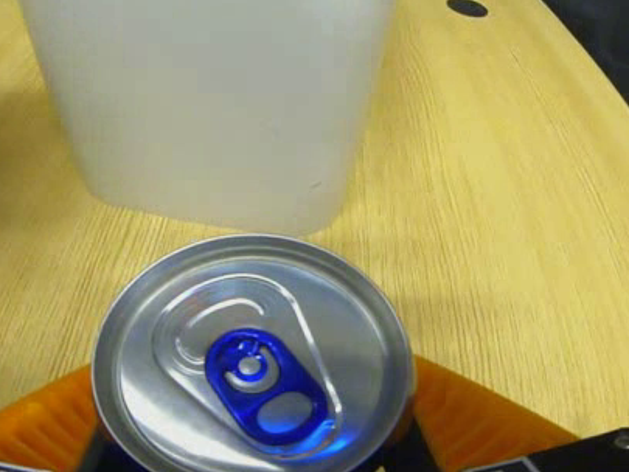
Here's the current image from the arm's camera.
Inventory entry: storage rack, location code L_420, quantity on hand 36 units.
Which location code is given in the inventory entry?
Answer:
The location code given is L_420.
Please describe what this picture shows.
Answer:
The picture shows a silver-topped drink can with a blue pull tab between orange gripper fingers, in front of a translucent white container on a light wood-grain surface.
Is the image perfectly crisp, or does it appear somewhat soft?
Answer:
The image appears somewhat soft, with limited fine detail.
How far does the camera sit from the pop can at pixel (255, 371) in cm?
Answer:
about 11.1 cm
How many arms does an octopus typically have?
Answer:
An octopus typically has eight arms.
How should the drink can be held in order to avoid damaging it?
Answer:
Grip its sides gently and keep it upright.
